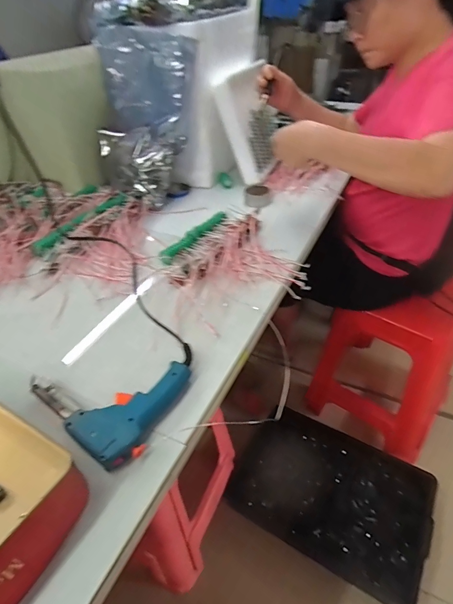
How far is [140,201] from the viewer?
82.5cm

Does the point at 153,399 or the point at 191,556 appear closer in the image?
the point at 153,399

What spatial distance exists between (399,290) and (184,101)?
28.47 inches

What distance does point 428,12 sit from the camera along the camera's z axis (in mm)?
689

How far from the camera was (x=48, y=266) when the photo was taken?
68.1cm

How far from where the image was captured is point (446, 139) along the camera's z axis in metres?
0.543

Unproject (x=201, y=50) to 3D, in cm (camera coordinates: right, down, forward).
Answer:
(-5.2, -52.4, 76.8)

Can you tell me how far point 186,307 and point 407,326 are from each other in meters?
0.703

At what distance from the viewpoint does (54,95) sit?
891mm

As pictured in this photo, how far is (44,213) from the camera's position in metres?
0.780

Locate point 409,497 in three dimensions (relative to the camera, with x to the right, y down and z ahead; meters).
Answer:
(0.478, 0.510, 0.966)

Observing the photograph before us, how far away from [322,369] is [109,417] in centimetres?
93.8

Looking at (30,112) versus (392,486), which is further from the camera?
(392,486)

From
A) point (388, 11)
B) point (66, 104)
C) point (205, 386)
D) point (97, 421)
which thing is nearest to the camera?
point (97, 421)

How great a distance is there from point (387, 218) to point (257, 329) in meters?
0.474

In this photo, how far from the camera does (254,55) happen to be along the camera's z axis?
997 millimetres

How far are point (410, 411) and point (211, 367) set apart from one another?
771mm

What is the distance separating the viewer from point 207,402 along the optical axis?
1.508 feet

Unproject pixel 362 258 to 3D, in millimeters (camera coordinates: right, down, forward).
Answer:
(334, -107, 909)

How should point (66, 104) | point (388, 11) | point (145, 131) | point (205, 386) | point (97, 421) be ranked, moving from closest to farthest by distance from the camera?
1. point (97, 421)
2. point (205, 386)
3. point (388, 11)
4. point (145, 131)
5. point (66, 104)

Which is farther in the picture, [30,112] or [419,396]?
[419,396]

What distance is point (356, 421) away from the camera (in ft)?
4.141

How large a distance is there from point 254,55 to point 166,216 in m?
0.528
